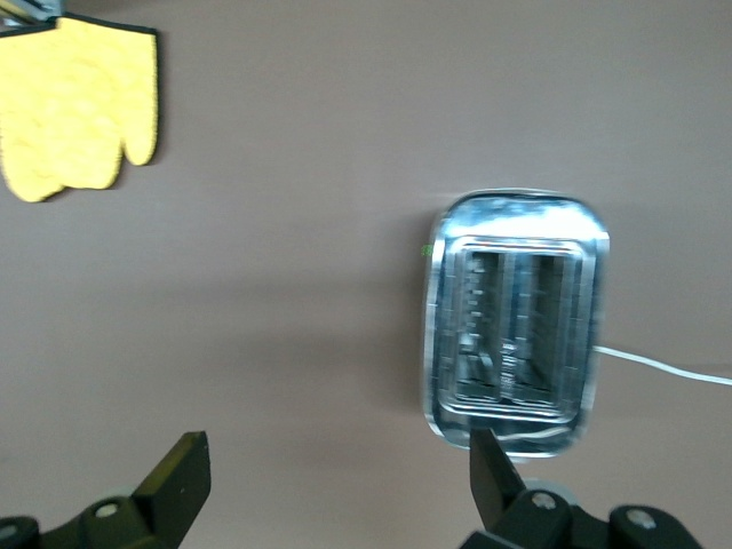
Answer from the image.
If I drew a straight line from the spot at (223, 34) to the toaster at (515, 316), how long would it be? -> 20.7 inches
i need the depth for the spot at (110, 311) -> 25.8 inches
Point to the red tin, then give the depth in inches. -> Not found
